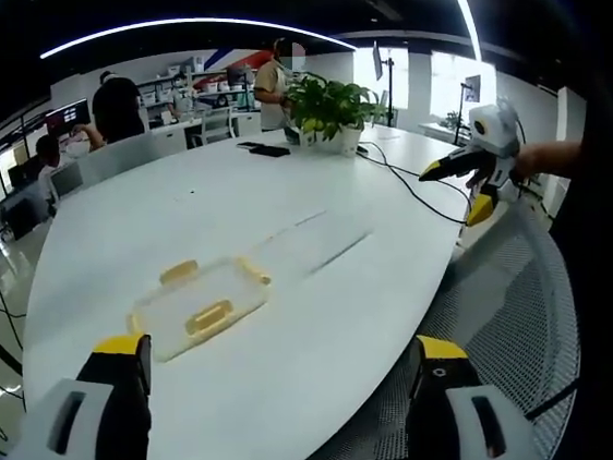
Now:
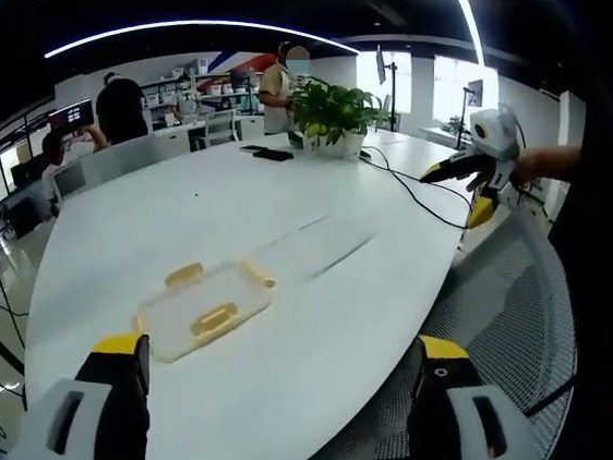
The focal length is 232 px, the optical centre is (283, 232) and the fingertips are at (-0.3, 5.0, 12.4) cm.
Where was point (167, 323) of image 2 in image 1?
[163, 321]
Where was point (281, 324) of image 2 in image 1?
[277, 321]
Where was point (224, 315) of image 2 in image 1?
[219, 313]
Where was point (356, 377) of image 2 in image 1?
[352, 374]
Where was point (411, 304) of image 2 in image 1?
[410, 300]
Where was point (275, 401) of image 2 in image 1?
[270, 399]
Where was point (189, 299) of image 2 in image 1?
[185, 296]
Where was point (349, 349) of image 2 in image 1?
[346, 345]
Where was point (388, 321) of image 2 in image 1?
[386, 317]
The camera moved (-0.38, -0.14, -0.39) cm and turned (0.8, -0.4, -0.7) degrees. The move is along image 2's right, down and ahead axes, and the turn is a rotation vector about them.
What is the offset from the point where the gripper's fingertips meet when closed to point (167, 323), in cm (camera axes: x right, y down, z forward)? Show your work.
Match in image 1: (163, 321)
Lens distortion: too large to triangulate
Estimated depth ~ 25.4 cm
Right of the camera ~ -14.8 cm
Down from the camera ~ 11.7 cm
From the fingertips = (right, down, depth) - fingertips = (-14.8, 11.7, 25.4) - (-0.3, 5.0, 12.4) = (-14.5, 6.7, 13.0) cm
Between the fingers? no
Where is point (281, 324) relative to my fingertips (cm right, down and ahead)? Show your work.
Match in image 1: (277, 321)
Lens distortion: small
Corrected for the turn = (277, 321) rotated by (-0.8, 0.4, 0.7) degrees = (277, 325)
Shift in x = 277 - 281 = -4 px, too small to triangulate
Estimated depth ~ 26.1 cm
Right of the camera ~ -0.2 cm
Down from the camera ~ 10.9 cm
From the fingertips = (right, down, depth) - fingertips = (-0.2, 10.9, 26.1) - (-0.3, 5.0, 12.4) = (0.1, 5.9, 13.7) cm
Between the fingers? no
